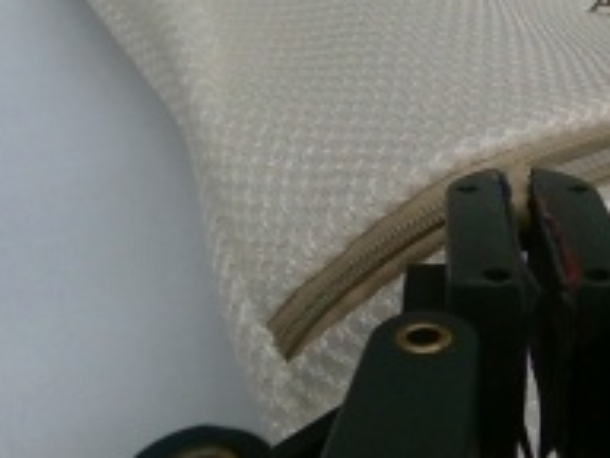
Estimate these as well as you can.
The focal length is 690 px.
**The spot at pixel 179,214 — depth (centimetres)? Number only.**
21.2

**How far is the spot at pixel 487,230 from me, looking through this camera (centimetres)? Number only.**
9.0

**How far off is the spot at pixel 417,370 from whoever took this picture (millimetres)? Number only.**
68

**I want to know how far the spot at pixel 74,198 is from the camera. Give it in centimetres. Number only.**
21.3

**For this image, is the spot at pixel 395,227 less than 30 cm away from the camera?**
Yes.

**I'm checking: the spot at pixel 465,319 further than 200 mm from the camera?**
No.

